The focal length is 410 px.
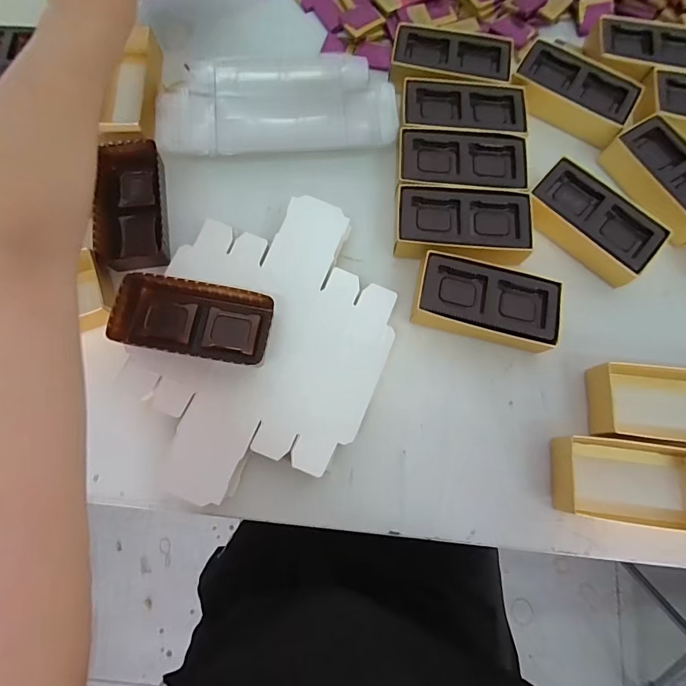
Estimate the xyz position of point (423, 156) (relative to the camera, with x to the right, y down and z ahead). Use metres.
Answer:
(0.073, -0.168, 0.368)

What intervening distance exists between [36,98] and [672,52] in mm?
558

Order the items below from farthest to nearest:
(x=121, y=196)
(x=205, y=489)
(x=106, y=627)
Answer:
(x=106, y=627), (x=121, y=196), (x=205, y=489)

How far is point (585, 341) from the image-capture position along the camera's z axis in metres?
0.413

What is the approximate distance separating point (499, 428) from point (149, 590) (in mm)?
961

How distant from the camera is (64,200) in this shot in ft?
0.803

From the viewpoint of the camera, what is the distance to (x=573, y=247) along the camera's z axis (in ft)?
1.186

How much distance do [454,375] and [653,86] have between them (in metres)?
0.344

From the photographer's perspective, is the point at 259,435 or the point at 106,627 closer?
the point at 259,435

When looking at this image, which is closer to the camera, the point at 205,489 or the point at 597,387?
the point at 205,489

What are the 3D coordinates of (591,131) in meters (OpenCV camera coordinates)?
(0.239, -0.204, 0.392)

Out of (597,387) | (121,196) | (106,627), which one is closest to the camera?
(597,387)

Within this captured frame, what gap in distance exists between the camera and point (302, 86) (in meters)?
0.377

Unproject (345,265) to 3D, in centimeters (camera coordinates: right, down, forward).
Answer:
(0.3, -6.9, 36.5)

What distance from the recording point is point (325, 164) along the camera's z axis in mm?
374

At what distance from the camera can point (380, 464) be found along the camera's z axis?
0.321 m

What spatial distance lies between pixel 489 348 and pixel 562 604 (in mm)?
947

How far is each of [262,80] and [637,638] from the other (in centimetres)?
132.1

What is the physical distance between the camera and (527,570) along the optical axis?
97.2 centimetres

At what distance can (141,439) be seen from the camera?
0.310 meters

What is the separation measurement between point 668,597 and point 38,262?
1.139 meters

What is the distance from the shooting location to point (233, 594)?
427 millimetres

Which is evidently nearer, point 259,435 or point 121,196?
point 259,435
